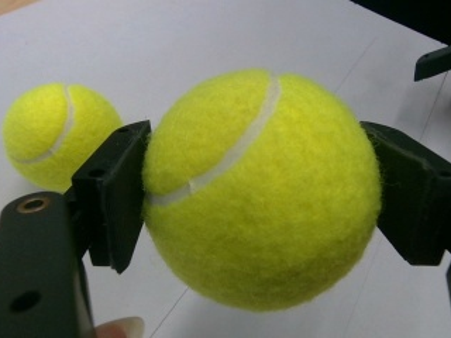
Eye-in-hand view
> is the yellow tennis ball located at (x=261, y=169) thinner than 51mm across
Nope
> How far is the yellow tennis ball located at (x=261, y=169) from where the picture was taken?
Approx. 7.2cm
